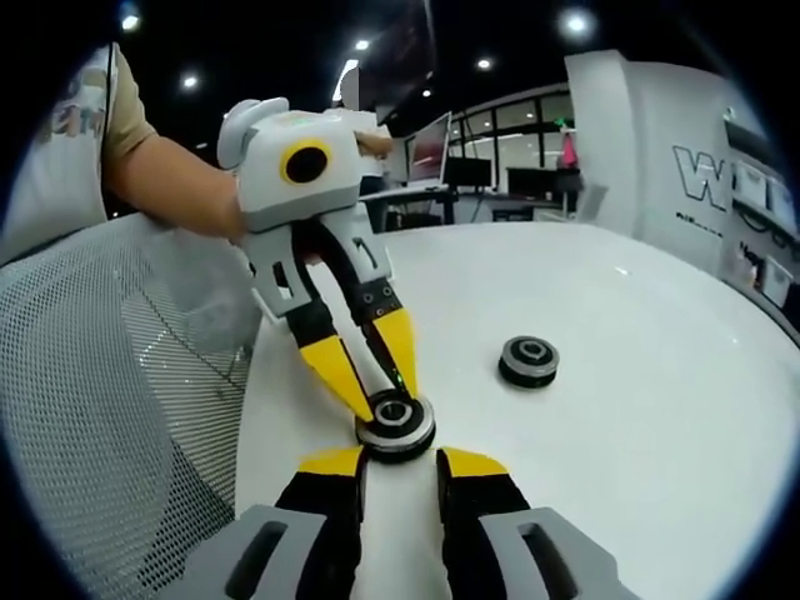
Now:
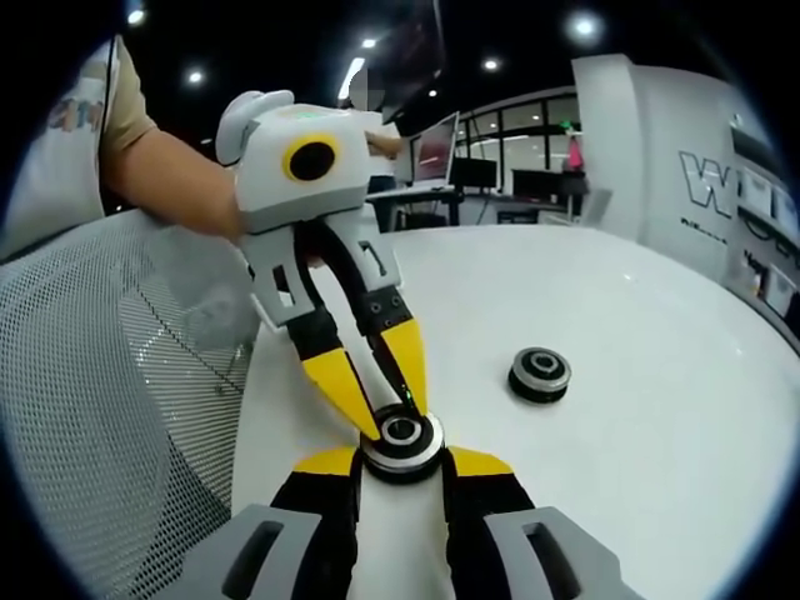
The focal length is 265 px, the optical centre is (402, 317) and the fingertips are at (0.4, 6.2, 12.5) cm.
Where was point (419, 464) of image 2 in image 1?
[410, 444]
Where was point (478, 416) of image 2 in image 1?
[468, 402]
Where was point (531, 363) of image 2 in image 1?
[520, 350]
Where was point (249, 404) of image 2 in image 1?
[251, 397]
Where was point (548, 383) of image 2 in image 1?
[536, 368]
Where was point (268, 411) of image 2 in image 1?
[269, 403]
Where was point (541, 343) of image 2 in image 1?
[531, 332]
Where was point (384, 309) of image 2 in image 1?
[376, 299]
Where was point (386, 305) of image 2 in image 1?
[378, 295]
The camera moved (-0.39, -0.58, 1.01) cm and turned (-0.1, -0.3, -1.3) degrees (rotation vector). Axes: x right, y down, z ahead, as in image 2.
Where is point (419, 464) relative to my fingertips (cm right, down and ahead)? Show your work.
In image 1: (410, 444)
Lens distortion: too large to triangulate
Estimated depth: about 10.5 cm
Right of the camera: about 0.7 cm
Down from the camera: about 6.6 cm
Offset = (right, down, depth) - fingertips = (0.7, 6.6, 10.5) - (0.4, 6.2, 12.5) = (0.3, 0.4, -2.0) cm
Is that point where the fingertips would close? yes
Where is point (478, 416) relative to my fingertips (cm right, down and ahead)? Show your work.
In image 1: (468, 402)
Lens distortion: too large to triangulate
Estimated depth: about 14.6 cm
Right of the camera: about 4.5 cm
Down from the camera: about 6.0 cm
Offset = (right, down, depth) - fingertips = (4.5, 6.0, 14.6) - (0.4, 6.2, 12.5) = (4.1, -0.2, 2.1) cm
Is that point where the fingertips would close? no
